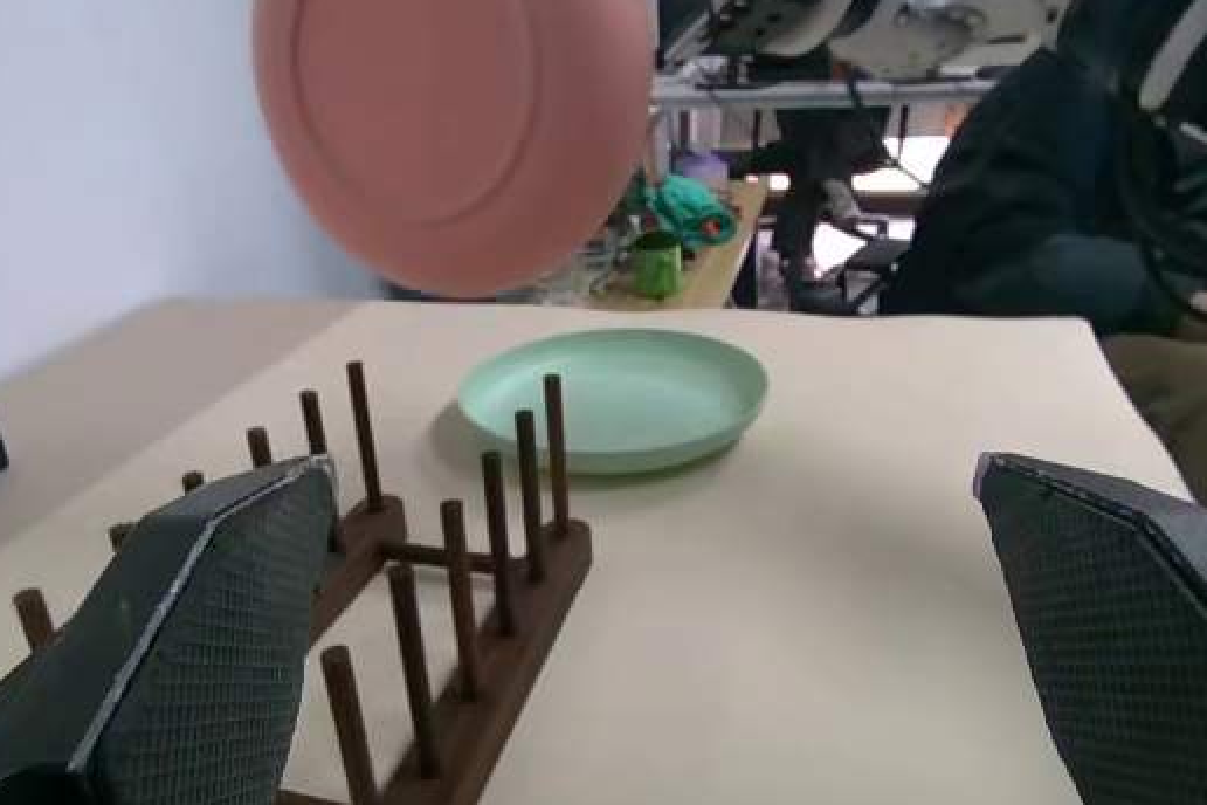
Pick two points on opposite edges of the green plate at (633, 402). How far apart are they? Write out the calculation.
Actual size ≈ 18.1 cm
Opposite edges: (459, 402), (763, 402)
Size in the image = 763 - 459 = 304 px
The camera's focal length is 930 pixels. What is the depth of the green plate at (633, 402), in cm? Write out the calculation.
Distance = focal length * actual size / size in the image = 930 * 18.1 / 304 = 55.4 cm
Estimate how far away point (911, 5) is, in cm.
36.4
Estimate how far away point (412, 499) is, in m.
0.47
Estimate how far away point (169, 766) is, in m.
0.07
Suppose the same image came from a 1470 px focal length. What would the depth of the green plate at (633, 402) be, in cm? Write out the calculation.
Distance = focal length * actual size / size in the image = 1470 * 18.1 / 304 = 87.5 cm
